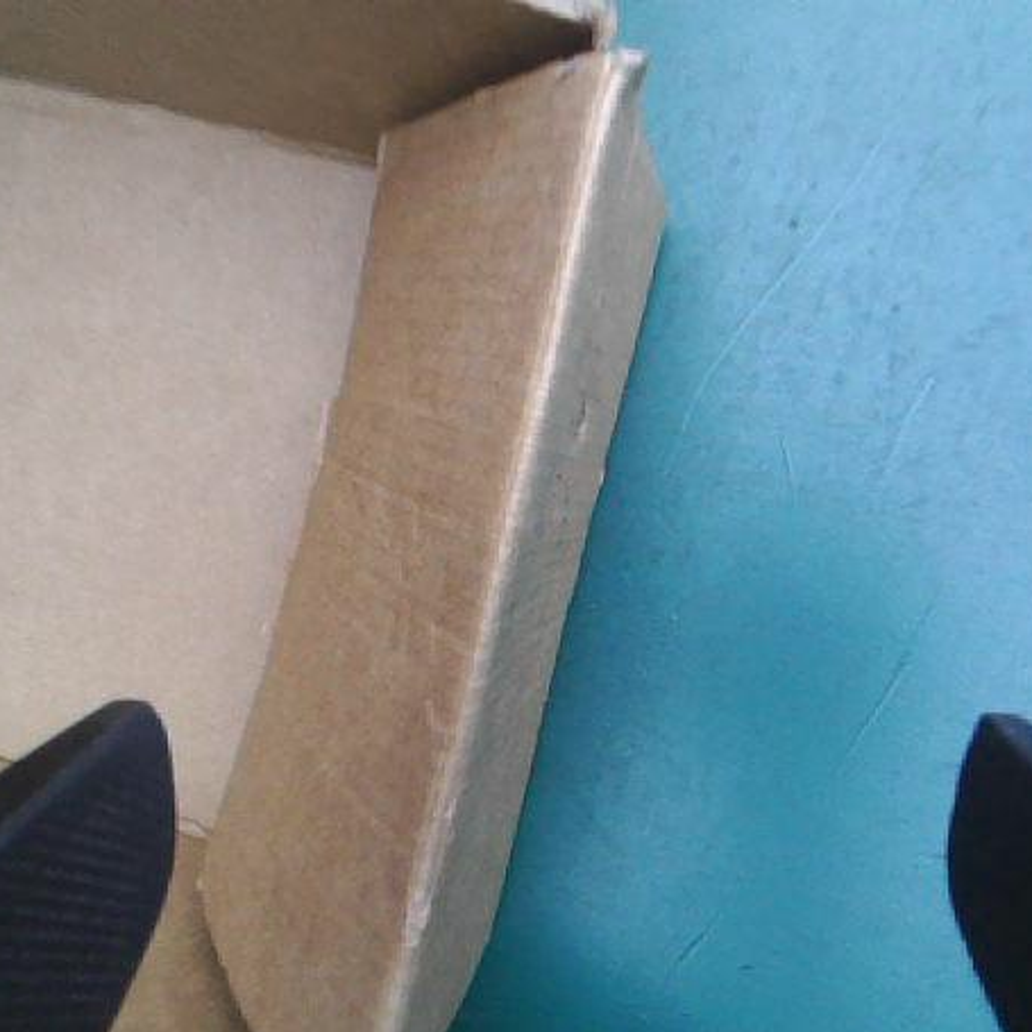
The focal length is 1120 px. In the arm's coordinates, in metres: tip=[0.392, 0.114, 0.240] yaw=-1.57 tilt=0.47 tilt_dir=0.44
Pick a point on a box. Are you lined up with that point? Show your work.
Box: pixel (234, 307)
Going straight down, the gripper lands at: (685, 661)
Error right in the picture ≈ -0.119 m
Error up in the picture ≈ 0.088 m
Picture right, in the arm's axes = (cos(yaw), sin(yaw)) = (cos(-1.57), sin(-1.57)) = (0.001, -1.000)
Picture up, in the arm's axes = (-sin(yaw), cos(yaw)) = (1.000, 0.001)
Move = error right × picture right + error up × picture up = -0.119 × (0.001, -1.000) + 0.088 × (1.000, 0.001) = (0.088, 0.119) m
Target = tip + move = (0.392, 0.114) + (0.088, 0.119) = (0.480, 0.233) m
Distance to move = √(0.088² + 0.119²) = 0.148 m
Lined up (within 0.02 m)? 0.148 ≥ 0.02, so no
